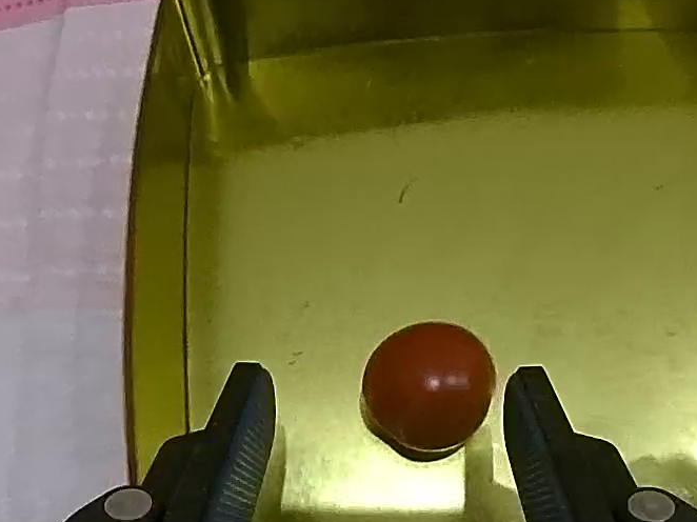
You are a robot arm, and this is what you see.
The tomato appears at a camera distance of 14.0 cm.
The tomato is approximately 3.1 cm in width.
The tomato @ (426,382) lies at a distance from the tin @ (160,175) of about 8.3 cm.
